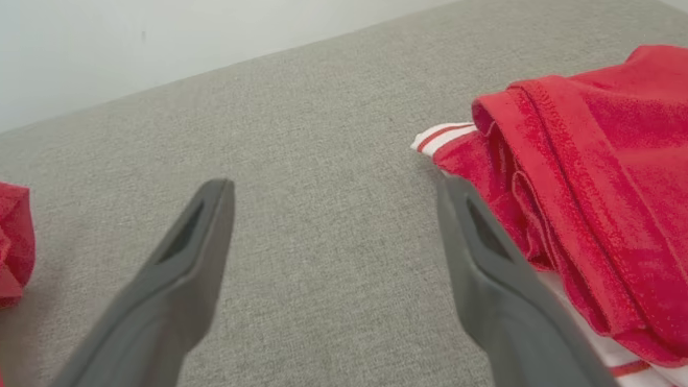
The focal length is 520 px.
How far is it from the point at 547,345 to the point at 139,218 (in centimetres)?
24.4

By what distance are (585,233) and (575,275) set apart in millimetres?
15

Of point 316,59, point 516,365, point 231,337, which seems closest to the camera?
point 516,365

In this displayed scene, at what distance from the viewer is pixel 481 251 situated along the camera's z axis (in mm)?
90

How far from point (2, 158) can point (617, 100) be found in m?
0.395

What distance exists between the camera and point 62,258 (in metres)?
0.266

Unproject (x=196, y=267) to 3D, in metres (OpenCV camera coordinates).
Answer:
(-0.024, 0.012, 0.086)

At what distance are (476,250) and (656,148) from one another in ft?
0.465

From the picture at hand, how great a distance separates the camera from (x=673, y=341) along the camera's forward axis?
0.157 meters

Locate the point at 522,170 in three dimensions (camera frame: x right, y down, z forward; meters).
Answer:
(0.065, -0.008, 0.188)

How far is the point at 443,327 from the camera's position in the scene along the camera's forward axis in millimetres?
200

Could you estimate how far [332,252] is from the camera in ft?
0.767

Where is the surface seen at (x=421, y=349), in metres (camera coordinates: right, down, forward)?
(0.028, 0.057, 0.196)

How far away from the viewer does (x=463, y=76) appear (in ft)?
1.066

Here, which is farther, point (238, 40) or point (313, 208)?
point (238, 40)

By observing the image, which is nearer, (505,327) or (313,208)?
(505,327)

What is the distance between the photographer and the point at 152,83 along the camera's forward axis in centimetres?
57.5

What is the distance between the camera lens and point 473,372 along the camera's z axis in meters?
0.186

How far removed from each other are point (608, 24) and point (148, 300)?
1.243ft

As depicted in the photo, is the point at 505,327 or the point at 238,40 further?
the point at 238,40

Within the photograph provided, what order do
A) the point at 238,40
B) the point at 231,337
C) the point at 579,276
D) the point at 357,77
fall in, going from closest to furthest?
the point at 579,276, the point at 231,337, the point at 357,77, the point at 238,40

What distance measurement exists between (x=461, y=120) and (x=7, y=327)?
246mm

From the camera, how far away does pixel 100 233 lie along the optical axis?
0.273m
